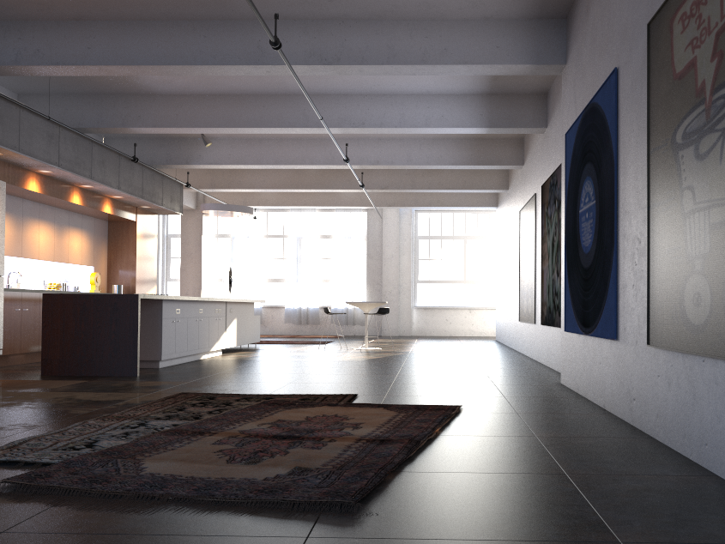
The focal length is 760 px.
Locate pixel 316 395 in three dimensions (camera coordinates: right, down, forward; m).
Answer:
(-0.42, 1.12, 6.89)

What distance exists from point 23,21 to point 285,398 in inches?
211

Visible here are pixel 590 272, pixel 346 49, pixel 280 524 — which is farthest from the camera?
pixel 346 49

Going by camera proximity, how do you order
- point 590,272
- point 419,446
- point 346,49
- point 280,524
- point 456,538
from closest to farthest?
point 456,538 < point 280,524 < point 419,446 < point 590,272 < point 346,49

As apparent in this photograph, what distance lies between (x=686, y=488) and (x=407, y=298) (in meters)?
19.1

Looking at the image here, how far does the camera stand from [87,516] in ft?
9.81

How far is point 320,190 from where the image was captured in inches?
684

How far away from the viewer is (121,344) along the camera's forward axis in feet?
29.7

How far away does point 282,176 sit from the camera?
17276 mm

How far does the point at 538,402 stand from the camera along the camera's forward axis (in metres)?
6.51

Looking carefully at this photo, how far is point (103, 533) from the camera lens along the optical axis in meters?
2.77

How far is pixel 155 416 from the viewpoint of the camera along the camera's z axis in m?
5.61

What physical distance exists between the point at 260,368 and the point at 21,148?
4.08 metres

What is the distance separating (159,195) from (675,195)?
1179 centimetres

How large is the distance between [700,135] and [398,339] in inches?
641

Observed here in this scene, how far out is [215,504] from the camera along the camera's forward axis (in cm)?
317

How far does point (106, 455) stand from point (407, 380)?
192 inches

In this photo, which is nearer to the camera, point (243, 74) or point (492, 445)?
point (492, 445)

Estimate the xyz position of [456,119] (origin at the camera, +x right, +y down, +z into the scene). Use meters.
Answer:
(1.38, -2.23, 11.14)

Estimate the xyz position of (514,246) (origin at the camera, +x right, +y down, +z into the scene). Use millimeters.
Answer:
(3108, -519, 15408)

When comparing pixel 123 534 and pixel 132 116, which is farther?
pixel 132 116

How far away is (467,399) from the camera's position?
6769 millimetres

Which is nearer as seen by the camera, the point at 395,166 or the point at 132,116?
the point at 132,116
